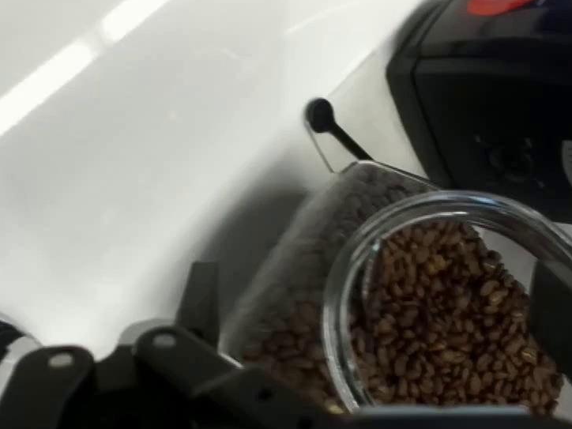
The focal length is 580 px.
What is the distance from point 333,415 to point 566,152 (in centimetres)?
30.8

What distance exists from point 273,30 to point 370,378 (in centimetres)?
20.0

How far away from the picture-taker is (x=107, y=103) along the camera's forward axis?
0.914 feet

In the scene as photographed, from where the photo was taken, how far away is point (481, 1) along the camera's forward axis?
37.0 cm

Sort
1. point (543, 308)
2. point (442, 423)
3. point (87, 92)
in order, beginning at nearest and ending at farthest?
point (442, 423) → point (543, 308) → point (87, 92)

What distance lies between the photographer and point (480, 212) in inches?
10.18

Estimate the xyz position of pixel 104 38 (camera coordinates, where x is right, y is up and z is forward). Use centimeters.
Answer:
(-8.7, 8.4, 27.3)

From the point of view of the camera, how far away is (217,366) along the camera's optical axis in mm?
105

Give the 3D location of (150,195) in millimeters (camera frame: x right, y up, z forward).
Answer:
(-71, 10, 302)

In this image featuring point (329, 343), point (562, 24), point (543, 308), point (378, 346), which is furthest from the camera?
point (562, 24)

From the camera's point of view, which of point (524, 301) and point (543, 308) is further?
point (524, 301)

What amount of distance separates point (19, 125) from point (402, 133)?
26.4cm

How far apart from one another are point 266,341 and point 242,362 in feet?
0.046

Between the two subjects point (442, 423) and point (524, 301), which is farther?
point (524, 301)

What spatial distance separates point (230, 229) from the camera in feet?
1.110

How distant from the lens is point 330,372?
0.756 ft

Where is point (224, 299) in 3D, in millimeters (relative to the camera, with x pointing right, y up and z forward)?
(-37, -50, 344)

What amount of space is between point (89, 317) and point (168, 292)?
45mm

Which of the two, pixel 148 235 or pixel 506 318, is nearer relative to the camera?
pixel 148 235

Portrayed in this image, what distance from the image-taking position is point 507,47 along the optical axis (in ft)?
1.106

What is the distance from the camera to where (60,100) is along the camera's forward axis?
0.264 m

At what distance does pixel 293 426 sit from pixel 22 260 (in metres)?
0.218

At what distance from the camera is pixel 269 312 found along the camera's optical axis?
0.873 feet
